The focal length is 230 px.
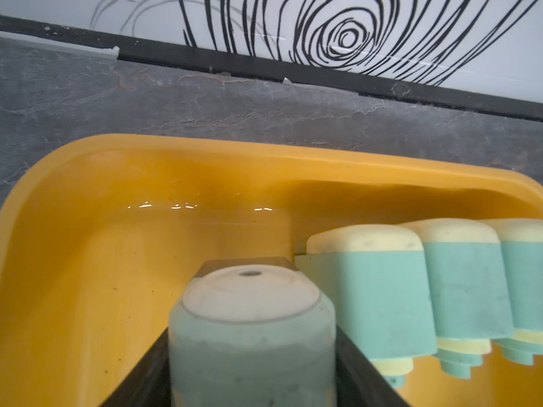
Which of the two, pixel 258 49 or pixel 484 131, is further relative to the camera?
pixel 484 131

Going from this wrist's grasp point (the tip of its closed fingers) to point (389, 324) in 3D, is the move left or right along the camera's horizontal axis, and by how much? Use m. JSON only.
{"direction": "right", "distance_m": 0.067}

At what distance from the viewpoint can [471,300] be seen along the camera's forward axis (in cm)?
13.7

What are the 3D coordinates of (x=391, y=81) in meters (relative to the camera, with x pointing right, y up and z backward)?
(0.142, 0.137, -0.288)

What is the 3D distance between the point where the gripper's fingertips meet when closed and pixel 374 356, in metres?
0.07

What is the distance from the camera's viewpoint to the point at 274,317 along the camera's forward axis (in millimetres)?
65

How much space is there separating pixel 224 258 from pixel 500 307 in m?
0.17

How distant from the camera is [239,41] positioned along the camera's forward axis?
0.23 m

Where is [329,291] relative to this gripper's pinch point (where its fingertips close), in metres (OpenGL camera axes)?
(0.040, 0.005, -0.036)

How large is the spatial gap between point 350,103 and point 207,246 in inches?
7.68

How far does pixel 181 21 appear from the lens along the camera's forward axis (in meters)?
0.21

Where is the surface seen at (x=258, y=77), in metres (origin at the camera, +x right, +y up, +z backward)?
(-0.016, 0.127, -0.245)

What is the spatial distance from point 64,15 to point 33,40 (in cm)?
3.5

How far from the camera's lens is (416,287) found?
0.13 meters

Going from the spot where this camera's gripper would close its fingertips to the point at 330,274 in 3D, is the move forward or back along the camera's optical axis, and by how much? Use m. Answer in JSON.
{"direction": "forward", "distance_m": 0.037}

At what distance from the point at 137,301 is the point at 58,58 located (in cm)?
20.2

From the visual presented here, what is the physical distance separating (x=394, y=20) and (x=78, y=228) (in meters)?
0.31

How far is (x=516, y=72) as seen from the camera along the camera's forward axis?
29.5 cm

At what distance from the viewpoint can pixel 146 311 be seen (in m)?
0.16

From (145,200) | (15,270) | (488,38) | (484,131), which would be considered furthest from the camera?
(484,131)

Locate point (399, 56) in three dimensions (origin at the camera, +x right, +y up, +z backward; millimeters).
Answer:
(139, 152, -265)

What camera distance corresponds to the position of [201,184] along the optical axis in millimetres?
156

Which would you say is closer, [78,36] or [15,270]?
[15,270]

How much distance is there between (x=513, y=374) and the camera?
0.20 meters

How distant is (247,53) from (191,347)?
26.4cm

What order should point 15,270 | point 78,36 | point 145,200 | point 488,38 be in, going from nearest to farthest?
point 15,270, point 145,200, point 78,36, point 488,38
